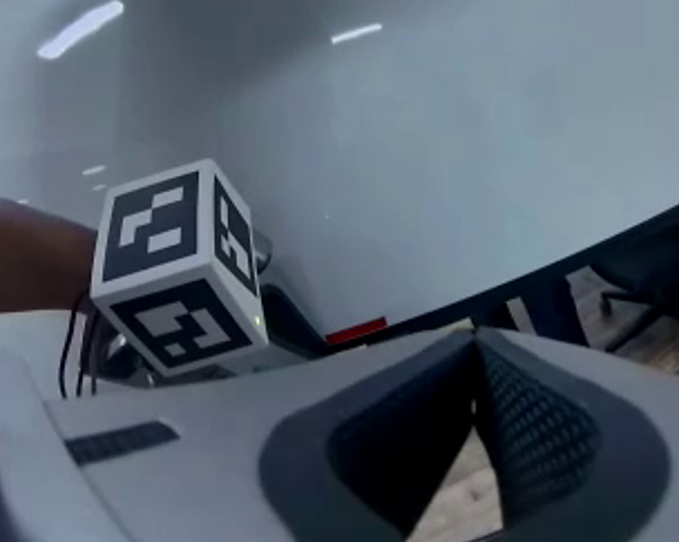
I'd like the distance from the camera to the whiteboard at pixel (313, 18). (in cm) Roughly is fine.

Roughly 24 centimeters.

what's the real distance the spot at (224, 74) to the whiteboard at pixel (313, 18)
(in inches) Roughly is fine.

Roughly 4 inches.

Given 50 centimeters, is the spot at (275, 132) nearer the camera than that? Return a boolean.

True

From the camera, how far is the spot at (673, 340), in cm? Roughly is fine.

Roughly 87 centimeters.

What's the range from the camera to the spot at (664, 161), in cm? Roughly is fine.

Roughly 23 centimeters.

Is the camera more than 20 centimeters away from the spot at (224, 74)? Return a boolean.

True

